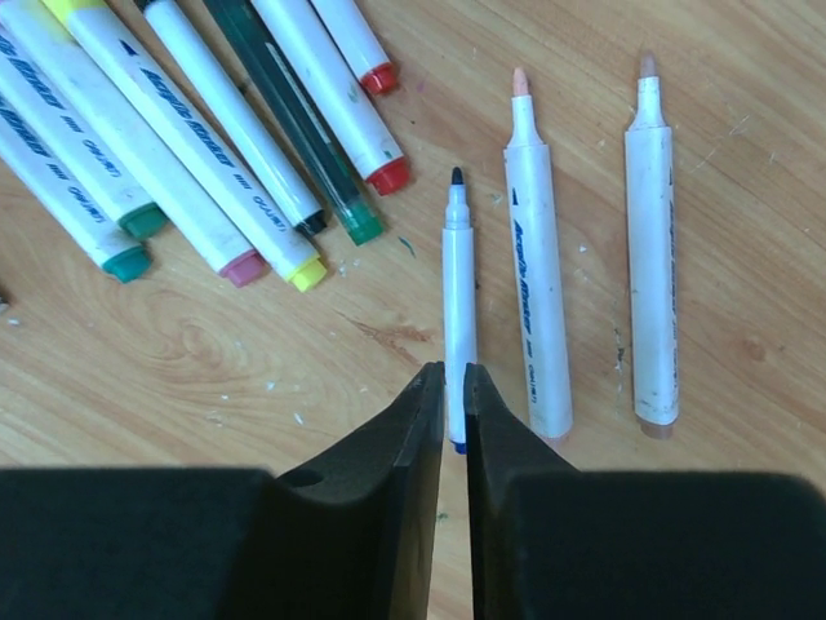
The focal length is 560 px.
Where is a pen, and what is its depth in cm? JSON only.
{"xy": [651, 193], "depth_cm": 15.2}
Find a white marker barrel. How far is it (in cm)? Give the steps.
Pixel: (369, 142)
Endpoints: (315, 102), (354, 77)
Span in pixels = √((354 − 315)² + (102 − 77)²) = 46 px
Real span ≈ 1.2 cm
Depth = focal length × real span ÷ span in pixels = 560 × 1.2 ÷ 46 = 14.6 cm
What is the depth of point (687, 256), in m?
0.167
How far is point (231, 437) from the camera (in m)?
0.185
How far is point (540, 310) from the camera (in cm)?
16.3
